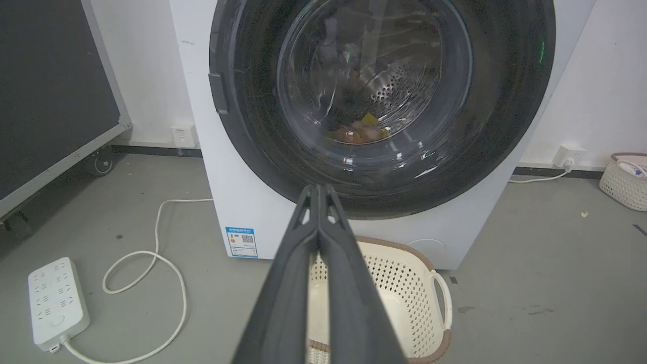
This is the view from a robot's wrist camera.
- viewer distance to point x=418, y=25: 36.6 centimetres
- estimated 3D distance, point x=163, y=281 to point x=168, y=303: 6.8 centimetres
- camera-to-point x=405, y=122 distance: 46.0 centimetres
- point x=168, y=303 distance from viewpoint: 57.6 centimetres
- depth of point x=546, y=262: 70.5 centimetres
- viewer distance to point x=450, y=40: 36.9 centimetres
